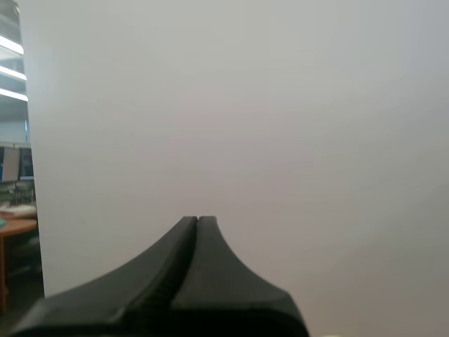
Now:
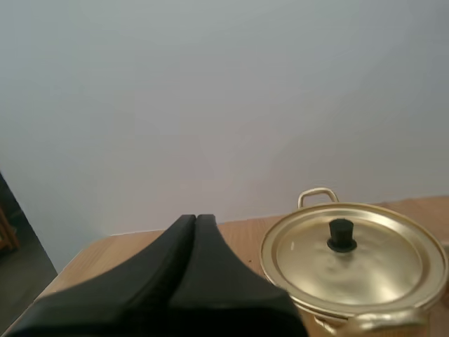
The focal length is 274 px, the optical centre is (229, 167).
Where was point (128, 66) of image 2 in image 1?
[175, 191]
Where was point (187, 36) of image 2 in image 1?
[230, 177]
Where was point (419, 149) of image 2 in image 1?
[436, 313]
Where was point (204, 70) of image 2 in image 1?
[239, 205]
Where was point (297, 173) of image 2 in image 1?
[310, 313]
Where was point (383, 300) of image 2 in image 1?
out of view
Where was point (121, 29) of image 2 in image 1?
[178, 162]
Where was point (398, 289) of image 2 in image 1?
out of view
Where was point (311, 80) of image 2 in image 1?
[331, 229]
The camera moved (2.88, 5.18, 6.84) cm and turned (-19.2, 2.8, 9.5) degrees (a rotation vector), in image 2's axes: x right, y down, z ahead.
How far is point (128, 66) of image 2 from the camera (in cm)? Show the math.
In image 1: (175, 191)
Lens distortion: small
Without the rotation = (175, 191) rotated by (19.2, -2.8, -9.5) degrees = (157, 108)
Parallax in y = 108 - 66 = 42 px
Pixels from centre = 108 - 167 = -59 px
Depth = (focal length · move down - pixels from centre · move ahead) / parallax = (274 · 5.18 - (-59) · 6.84) / 42 = (1419.32 - (-403.56)) / 42 = 1822.88 / 42 = 43.4 cm
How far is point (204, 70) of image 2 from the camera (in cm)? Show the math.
In image 1: (239, 205)
Lens distortion: small
Without the rotation = (239, 205) rotated by (19.2, -2.8, -9.5) degrees = (224, 112)
Parallax in y = 112 - 70 = 42 px
Pixels from centre = 112 - 167 = -55 px
Depth = (focal length · move down - pixels from centre · move ahead) / parallax = (274 · 5.18 - (-55) · 6.84) / 42 = (1419.32 - (-376.2)) / 42 = 1795.52 / 42 = 42.8 cm
